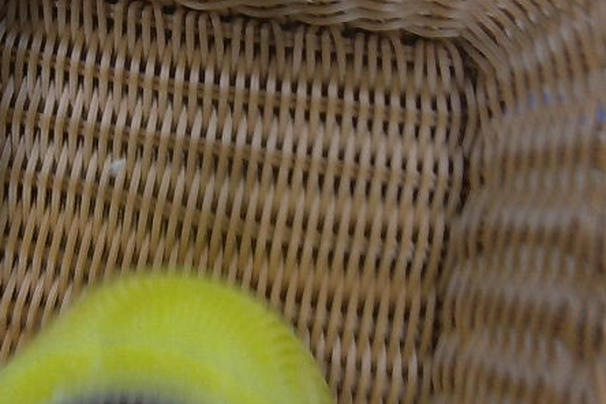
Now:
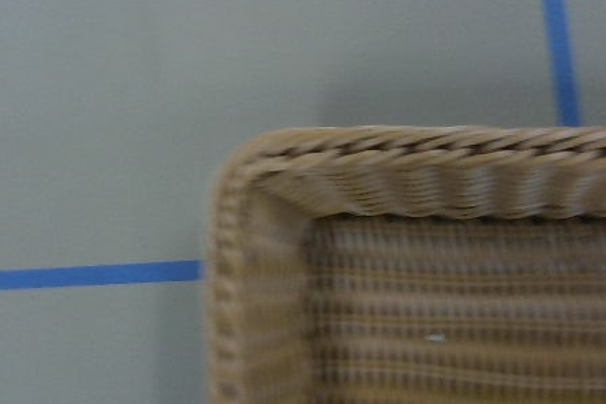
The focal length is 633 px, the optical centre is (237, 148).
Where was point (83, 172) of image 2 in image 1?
out of view
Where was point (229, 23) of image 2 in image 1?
out of view
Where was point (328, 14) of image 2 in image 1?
out of view
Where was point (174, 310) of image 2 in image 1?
out of view
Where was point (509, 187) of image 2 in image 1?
out of view
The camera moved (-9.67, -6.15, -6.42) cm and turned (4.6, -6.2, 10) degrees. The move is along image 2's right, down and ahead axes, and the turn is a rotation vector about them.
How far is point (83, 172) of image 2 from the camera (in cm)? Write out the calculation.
Match in image 1: out of view, so can't triangulate
Estimated depth ~ 33.1 cm
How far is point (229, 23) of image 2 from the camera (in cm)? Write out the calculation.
Match in image 1: out of view, so can't triangulate
Estimated depth ~ 32.4 cm
